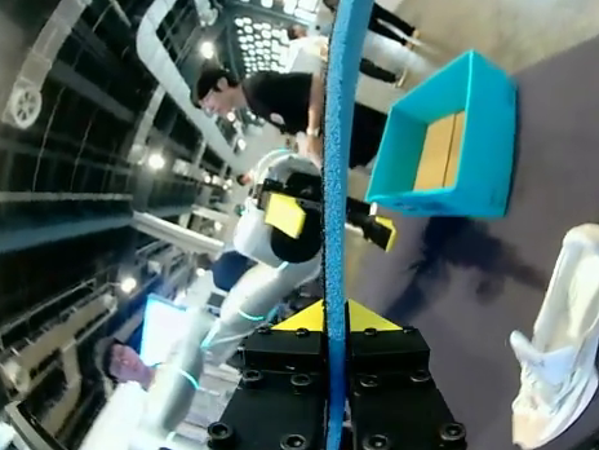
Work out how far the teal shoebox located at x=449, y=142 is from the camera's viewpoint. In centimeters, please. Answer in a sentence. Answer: The teal shoebox located at x=449, y=142 appears at a camera distance of 60 centimetres.
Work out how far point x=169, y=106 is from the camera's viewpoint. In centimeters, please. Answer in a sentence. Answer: Point x=169, y=106 appears at a camera distance of 582 centimetres.
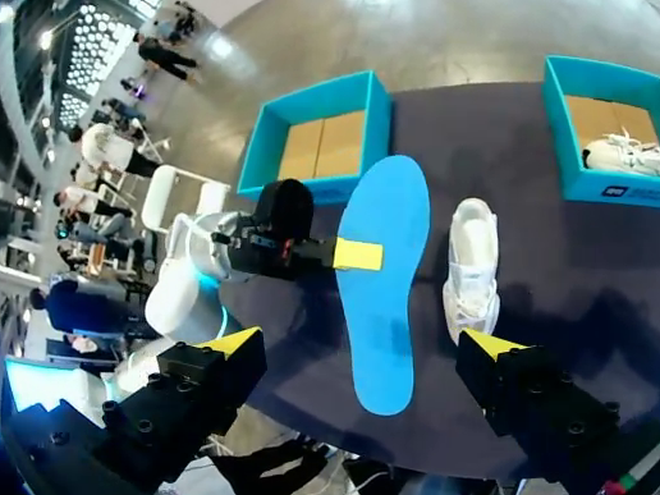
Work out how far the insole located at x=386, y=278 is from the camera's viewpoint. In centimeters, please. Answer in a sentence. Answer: The insole located at x=386, y=278 appears at a camera distance of 23 centimetres.
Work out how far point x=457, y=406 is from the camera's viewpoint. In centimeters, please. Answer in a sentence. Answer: Point x=457, y=406 appears at a camera distance of 45 centimetres.
